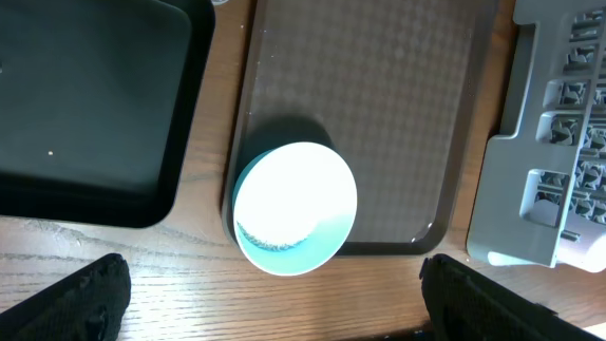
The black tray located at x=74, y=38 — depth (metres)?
0.254 metres
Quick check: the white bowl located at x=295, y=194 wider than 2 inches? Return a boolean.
true
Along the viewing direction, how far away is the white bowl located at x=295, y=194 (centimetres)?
33.4 centimetres
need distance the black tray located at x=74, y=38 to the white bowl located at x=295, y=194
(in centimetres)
22.6 centimetres
